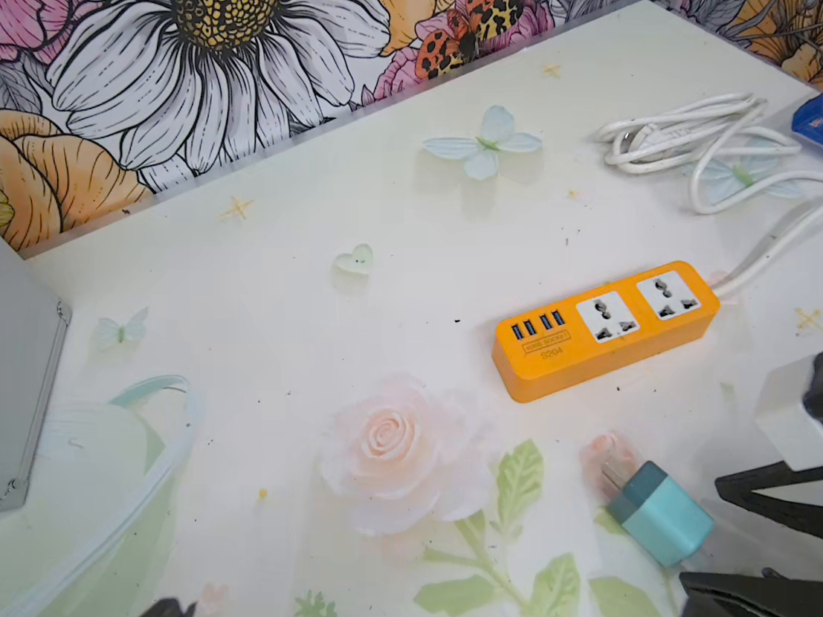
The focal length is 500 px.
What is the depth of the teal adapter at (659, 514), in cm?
29.0
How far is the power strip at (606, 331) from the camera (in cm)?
33.7
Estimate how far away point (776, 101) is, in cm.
53.3
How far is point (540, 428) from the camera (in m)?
0.35
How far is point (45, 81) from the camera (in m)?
0.41
